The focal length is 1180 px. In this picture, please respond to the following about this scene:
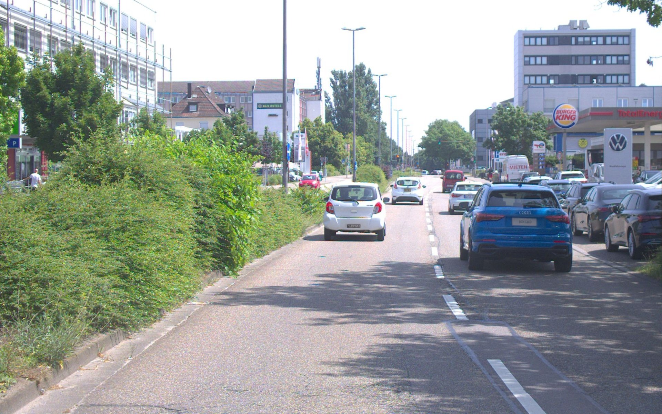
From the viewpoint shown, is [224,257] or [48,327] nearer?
[48,327]

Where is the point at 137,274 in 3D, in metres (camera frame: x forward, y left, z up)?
(11.55, 1.88, -0.70)

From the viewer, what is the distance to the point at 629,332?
515 inches

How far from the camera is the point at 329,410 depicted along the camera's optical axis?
8322 millimetres

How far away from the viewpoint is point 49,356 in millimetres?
8999

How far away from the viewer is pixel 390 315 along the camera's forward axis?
1438cm

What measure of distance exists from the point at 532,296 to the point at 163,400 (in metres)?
9.47

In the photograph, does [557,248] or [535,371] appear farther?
[557,248]

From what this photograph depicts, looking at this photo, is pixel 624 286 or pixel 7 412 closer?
pixel 7 412

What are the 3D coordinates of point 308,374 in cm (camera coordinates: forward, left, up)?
(986, 17, -142)

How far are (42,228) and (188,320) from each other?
117 inches

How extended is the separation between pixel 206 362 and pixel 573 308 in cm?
675

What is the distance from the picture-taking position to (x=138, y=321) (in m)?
11.4

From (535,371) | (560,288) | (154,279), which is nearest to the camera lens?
(535,371)

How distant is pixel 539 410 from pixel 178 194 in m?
7.13

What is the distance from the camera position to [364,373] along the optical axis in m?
9.91

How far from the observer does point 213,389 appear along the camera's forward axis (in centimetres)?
898

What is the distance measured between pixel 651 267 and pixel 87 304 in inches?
606

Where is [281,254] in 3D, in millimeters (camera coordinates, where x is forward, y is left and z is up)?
(25359, 1025, -1099)

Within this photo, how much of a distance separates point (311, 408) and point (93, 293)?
266cm

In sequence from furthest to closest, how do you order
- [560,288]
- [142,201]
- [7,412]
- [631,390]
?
[560,288], [142,201], [631,390], [7,412]

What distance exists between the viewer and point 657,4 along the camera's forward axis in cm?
2470

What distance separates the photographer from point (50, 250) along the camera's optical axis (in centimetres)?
1051
